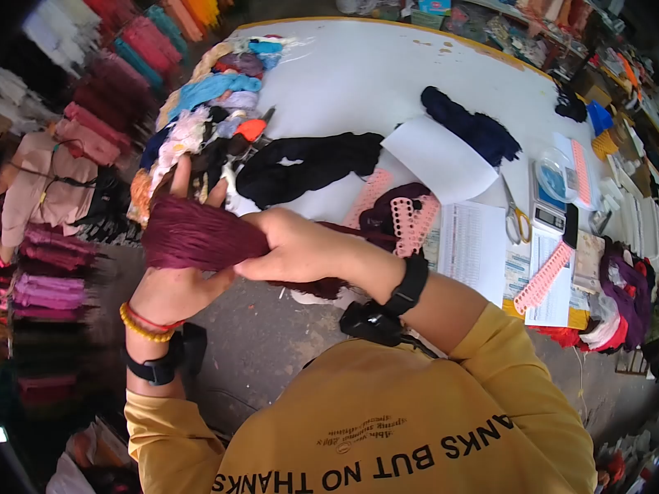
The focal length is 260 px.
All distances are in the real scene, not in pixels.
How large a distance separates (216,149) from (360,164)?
1.330 ft

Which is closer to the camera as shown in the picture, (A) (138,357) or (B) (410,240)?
(A) (138,357)

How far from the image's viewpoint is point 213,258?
0.631ft

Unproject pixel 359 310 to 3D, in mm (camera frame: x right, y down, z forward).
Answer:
(30, 64, 249)

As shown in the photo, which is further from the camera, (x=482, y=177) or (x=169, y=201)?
(x=482, y=177)

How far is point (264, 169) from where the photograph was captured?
0.662 m

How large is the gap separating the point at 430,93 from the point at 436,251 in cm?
51.1

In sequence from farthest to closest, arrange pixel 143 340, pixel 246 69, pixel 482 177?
pixel 246 69, pixel 482 177, pixel 143 340

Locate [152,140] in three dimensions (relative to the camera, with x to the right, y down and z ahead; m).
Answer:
(-0.618, -0.376, 0.672)

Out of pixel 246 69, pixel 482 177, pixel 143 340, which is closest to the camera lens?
pixel 143 340

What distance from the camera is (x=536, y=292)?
55.6 cm

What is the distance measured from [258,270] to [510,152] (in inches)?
33.91

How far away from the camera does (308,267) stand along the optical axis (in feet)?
0.696

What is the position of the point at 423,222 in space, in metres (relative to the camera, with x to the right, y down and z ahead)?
(0.244, -0.065, 0.626)

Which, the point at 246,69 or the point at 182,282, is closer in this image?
the point at 182,282

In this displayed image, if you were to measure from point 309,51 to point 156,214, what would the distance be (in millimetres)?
996

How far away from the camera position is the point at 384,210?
62.7 cm

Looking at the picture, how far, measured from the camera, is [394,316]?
0.805 feet

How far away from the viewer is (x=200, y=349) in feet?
0.824

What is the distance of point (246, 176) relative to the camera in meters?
0.651

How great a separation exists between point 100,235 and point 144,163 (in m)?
0.344

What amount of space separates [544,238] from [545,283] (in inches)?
5.60

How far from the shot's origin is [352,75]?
0.753 metres
